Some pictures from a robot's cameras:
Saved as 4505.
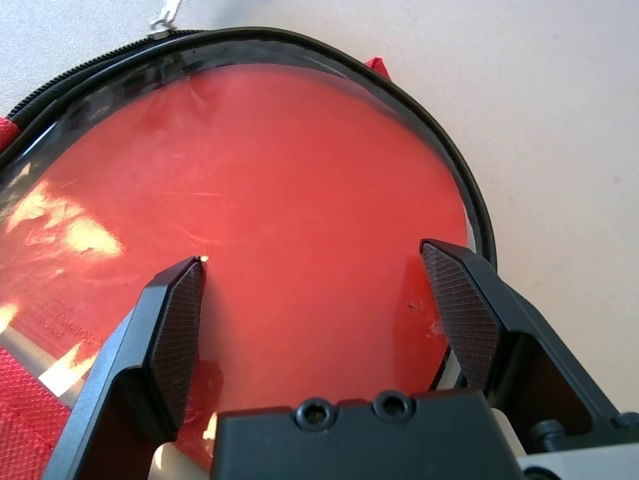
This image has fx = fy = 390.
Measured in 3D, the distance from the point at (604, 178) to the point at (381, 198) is 9.7 centimetres.
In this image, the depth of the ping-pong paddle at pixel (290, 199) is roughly 13.5 centimetres.
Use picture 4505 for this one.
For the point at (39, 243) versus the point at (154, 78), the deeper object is the point at (154, 78).
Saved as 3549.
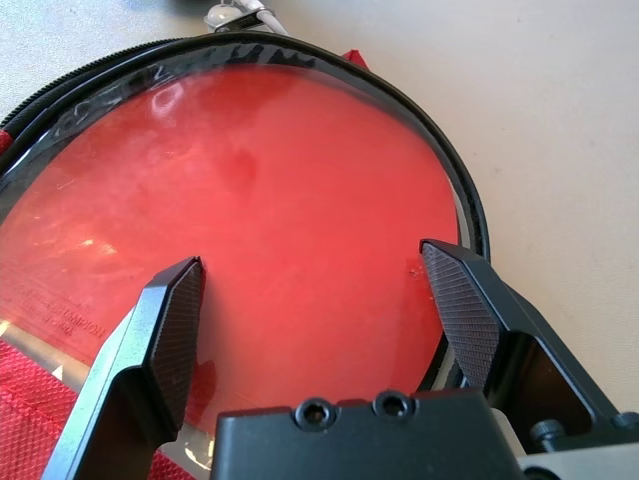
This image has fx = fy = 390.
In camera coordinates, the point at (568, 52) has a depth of 18.6 centimetres.
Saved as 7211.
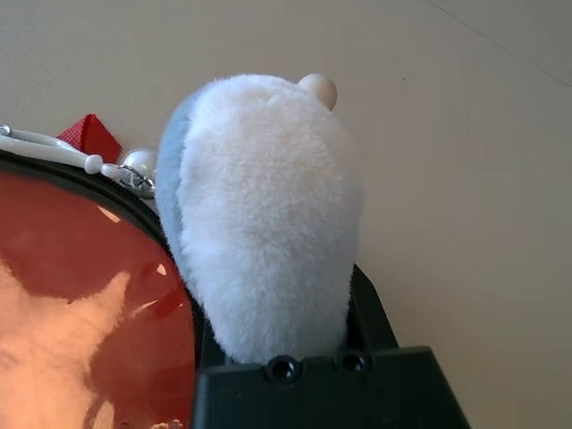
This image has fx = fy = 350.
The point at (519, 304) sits 19.3 centimetres from the camera.
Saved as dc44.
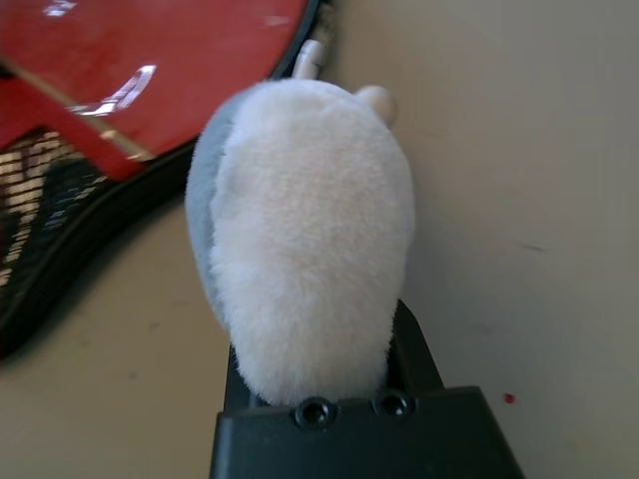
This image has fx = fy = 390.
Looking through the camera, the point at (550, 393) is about 18.5 centimetres away.
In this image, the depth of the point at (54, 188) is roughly 18.8 centimetres.
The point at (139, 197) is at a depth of 20.0 centimetres.
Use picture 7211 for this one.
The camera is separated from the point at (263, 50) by 20.0 centimetres.
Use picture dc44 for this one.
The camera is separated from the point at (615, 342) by 18.4 centimetres.
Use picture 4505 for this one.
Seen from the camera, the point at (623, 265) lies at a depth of 14.8 centimetres.
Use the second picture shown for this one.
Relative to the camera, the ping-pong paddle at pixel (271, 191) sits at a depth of 13.5 centimetres.
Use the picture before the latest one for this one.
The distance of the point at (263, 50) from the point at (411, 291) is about 15.5 centimetres.
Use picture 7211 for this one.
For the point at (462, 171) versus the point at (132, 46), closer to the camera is the point at (132, 46).
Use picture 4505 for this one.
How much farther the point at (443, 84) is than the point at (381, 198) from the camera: 2.7 centimetres.
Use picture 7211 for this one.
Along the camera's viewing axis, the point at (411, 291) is 17.7 centimetres out.
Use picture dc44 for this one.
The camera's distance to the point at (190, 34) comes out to 19.4 centimetres.
